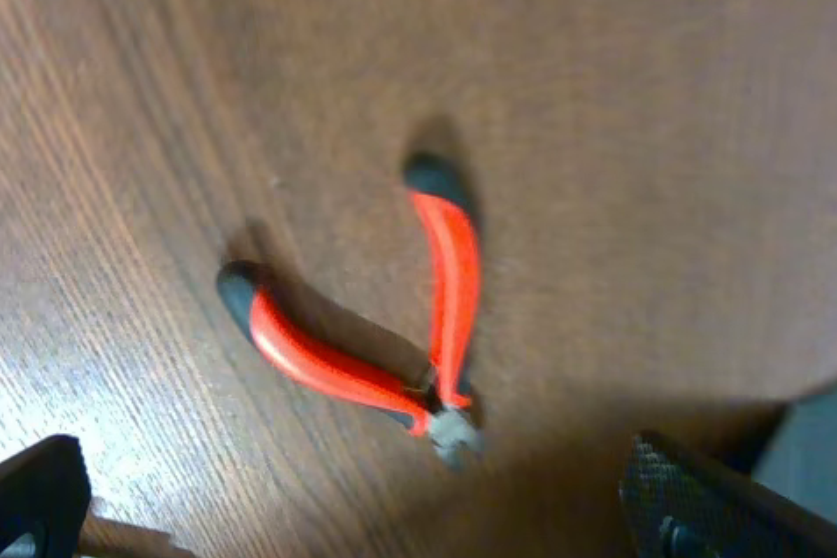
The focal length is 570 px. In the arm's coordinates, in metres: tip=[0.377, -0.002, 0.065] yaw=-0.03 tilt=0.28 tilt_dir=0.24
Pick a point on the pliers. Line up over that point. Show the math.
Pliers: pixel (309, 360)
Where the gripper would land: (287, 284)
Offset right in the picture ≈ 0.005 m
Offset up in the picture ≈ -0.018 m
Picture right, in the arm's axes = (cos(yaw), sin(yaw)) = (cos(-0.03), sin(-0.03)) = (1.000, -0.030)
Picture up, in the arm's axes = (-sin(yaw), cos(yaw)) = (0.030, 1.000)
Move = offset right × picture right + offset up × picture up = 0.005 × (1.000, -0.030) + (-0.018) × (0.030, 1.000) = (0.004, -0.018) m
New position = tip + move = (0.377, -0.002) + (0.004, -0.018) = (0.381, -0.020) m
Distance to move = √(0.004² + (-0.018)²) = 0.018 m
Already lined up (within 0.02 m)? 0.018 < 0.02, so yes
